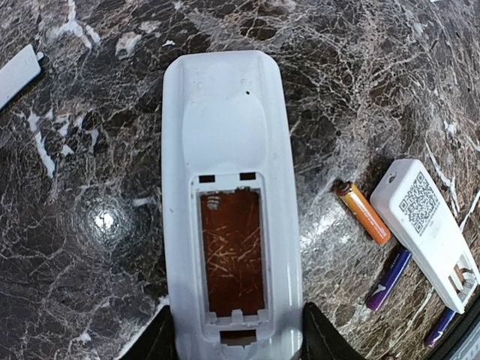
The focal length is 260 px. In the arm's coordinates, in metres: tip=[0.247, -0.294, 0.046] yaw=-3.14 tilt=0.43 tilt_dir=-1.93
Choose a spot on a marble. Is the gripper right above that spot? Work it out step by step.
Marble: pixel (380, 75)
Going straight down, the gripper lands at: (239, 317)
Error right in the picture ≈ 0.096 m
Error up in the picture ≈ 0.116 m
Picture right, in the arm's axes = (cos(yaw), sin(yaw)) = (cos(-3.14), sin(-3.14)) = (-1.000, -0.002)
Picture up, in the arm's axes = (-sin(yaw), cos(yaw)) = (0.002, -1.000)
Move = error right × picture right + error up × picture up = 0.096 × (-1.000, -0.002) + 0.116 × (0.002, -1.000) = (-0.096, -0.116) m
Target = tip + move = (0.247, -0.294) + (-0.096, -0.116) = (0.151, -0.410) m
Distance to move = √((-0.096)² + (-0.116)²) = 0.151 m
Lined up (within 0.02 m)? 0.151 ≥ 0.02, so no
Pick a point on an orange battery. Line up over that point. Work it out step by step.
Orange battery: pixel (349, 193)
Going straight down, the gripper lands at: (239, 317)
Error right in the picture ≈ 0.061 m
Error up in the picture ≈ 0.046 m
Picture right, in the arm's axes = (cos(yaw), sin(yaw)) = (cos(-3.14), sin(-3.14)) = (-1.000, -0.002)
Picture up, in the arm's axes = (-sin(yaw), cos(yaw)) = (0.002, -1.000)
Move = error right × picture right + error up × picture up = 0.061 × (-1.000, -0.002) + 0.046 × (0.002, -1.000) = (-0.061, -0.046) m
Target = tip + move = (0.247, -0.294) + (-0.061, -0.046) = (0.186, -0.340) m
Distance to move = √((-0.061)² + (-0.046)²) = 0.076 m
Lined up before moving (within 0.02 m)? 0.076 ≥ 0.02, so no
